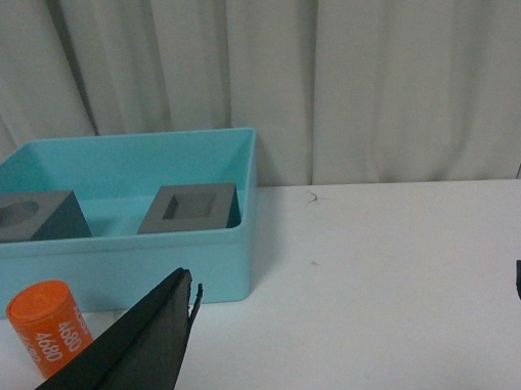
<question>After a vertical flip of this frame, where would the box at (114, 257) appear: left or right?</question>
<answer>Left.</answer>
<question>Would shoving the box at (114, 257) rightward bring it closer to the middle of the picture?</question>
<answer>Yes.</answer>
